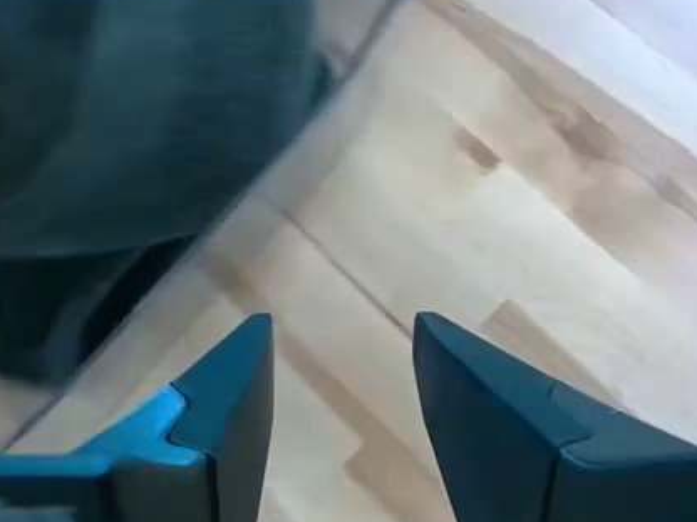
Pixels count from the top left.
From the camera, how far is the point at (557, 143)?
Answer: 25.5 centimeters
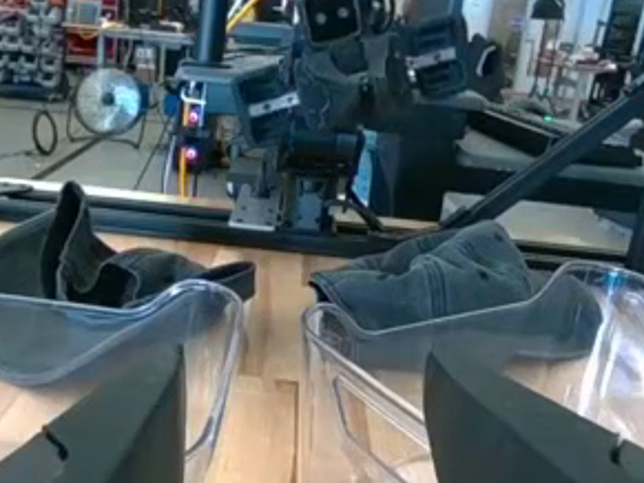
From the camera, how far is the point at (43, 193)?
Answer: 77.7 centimeters
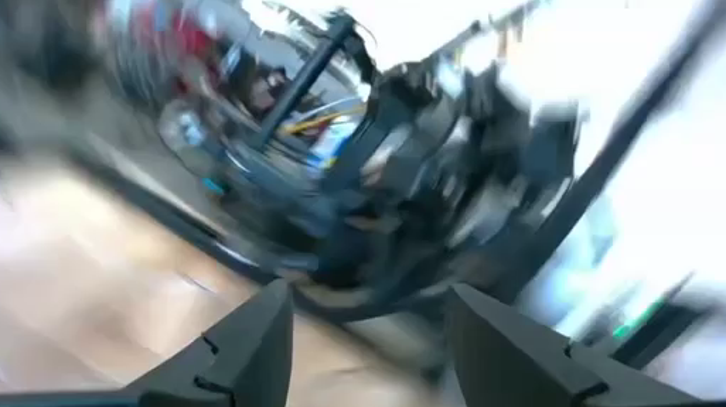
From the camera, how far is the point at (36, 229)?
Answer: 45.3 centimeters
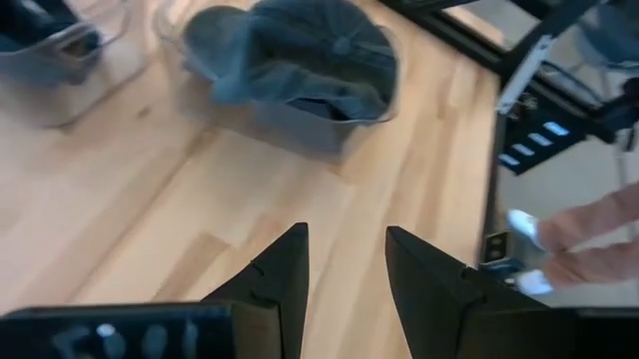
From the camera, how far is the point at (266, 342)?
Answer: 4.7 centimeters
